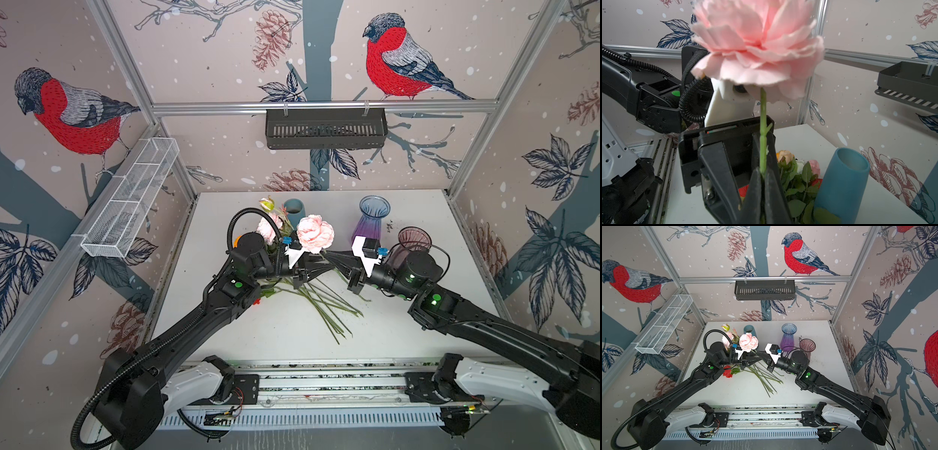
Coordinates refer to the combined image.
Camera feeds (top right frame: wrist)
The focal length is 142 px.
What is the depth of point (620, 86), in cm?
20.6
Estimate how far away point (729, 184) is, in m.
0.103
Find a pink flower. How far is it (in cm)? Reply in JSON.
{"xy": [756, 36], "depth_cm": 6.4}
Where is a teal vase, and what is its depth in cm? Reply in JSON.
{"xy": [843, 183], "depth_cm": 30.9}
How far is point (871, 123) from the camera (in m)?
0.577
